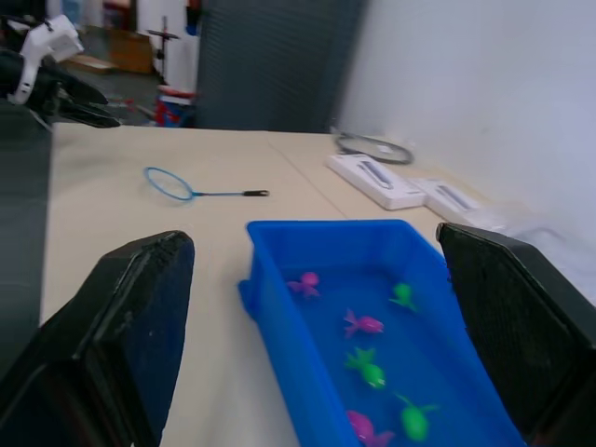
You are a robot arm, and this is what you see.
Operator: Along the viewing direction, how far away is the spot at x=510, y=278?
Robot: ~6.9 centimeters
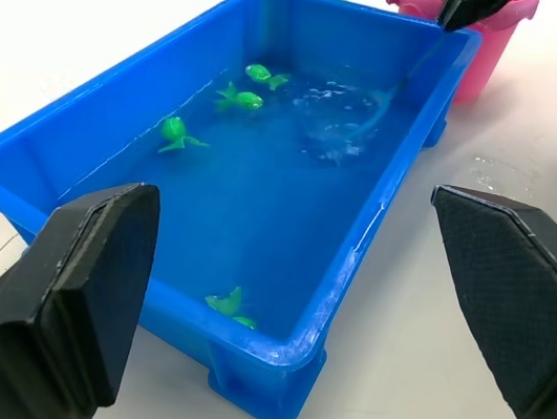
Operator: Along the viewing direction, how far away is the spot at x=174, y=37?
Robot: ~28.2 centimeters
